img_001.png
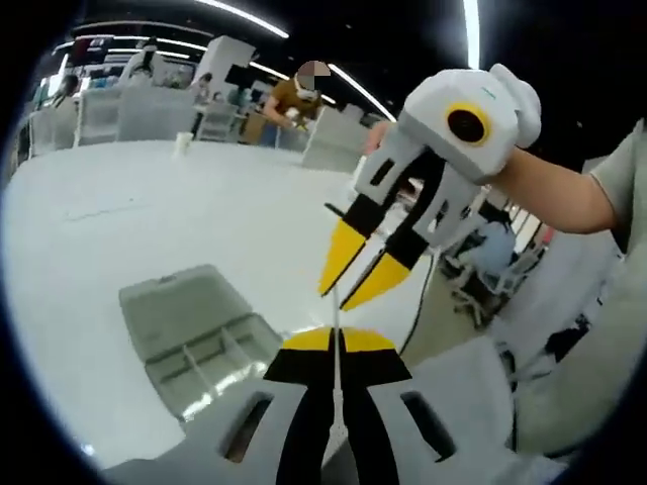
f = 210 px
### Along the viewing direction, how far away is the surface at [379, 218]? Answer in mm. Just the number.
134

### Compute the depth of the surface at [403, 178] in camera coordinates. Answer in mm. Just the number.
144

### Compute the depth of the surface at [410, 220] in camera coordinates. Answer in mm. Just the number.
134

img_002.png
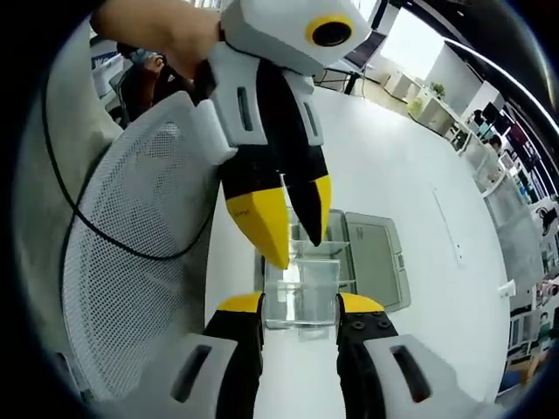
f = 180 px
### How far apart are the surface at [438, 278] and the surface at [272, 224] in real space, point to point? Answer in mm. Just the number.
420

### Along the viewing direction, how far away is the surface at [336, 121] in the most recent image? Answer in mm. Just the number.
496

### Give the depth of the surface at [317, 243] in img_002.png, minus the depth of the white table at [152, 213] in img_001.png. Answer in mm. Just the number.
-203

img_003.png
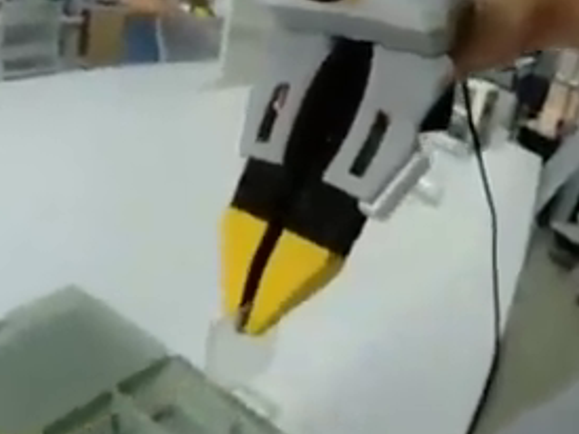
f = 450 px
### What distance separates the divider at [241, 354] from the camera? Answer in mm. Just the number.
185

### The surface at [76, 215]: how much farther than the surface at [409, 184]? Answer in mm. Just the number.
297

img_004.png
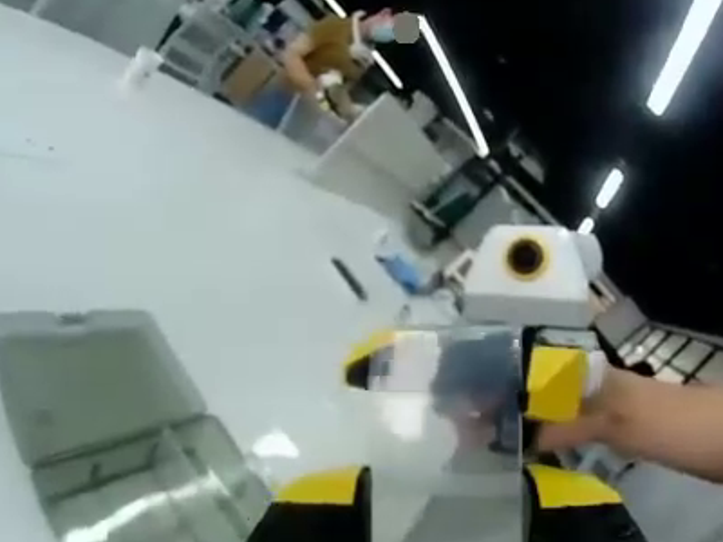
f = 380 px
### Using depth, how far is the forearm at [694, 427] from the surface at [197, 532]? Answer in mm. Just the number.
419

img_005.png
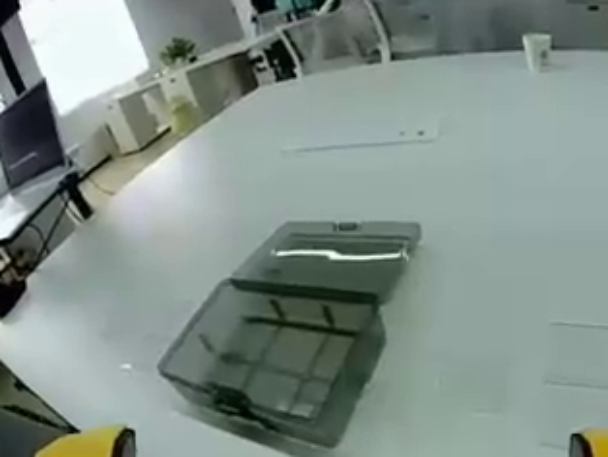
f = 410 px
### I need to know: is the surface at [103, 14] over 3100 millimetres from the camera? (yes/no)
yes

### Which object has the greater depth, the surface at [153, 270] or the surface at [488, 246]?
surface at [153, 270]

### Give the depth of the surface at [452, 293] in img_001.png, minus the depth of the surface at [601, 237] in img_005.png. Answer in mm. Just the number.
2010

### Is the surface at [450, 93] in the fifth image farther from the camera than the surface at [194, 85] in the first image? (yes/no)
no

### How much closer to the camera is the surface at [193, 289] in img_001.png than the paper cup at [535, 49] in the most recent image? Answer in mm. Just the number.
504

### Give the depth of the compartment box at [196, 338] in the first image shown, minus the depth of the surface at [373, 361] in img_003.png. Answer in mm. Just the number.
-188

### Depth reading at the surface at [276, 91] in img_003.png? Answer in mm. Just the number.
184

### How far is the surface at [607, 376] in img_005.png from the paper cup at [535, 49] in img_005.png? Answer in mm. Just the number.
806

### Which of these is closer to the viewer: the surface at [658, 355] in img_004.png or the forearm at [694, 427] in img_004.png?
forearm at [694, 427] in img_004.png

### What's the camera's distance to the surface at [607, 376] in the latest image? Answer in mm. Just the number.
218

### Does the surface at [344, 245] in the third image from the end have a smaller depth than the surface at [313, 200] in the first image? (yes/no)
yes

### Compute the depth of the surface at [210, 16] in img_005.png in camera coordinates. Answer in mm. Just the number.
5799

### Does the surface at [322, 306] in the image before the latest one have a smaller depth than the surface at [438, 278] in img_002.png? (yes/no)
no

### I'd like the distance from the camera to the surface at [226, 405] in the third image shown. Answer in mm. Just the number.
249

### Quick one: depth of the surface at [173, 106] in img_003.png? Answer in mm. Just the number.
924

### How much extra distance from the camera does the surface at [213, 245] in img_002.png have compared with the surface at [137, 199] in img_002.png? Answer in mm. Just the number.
84

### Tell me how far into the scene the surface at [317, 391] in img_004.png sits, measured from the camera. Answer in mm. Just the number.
453

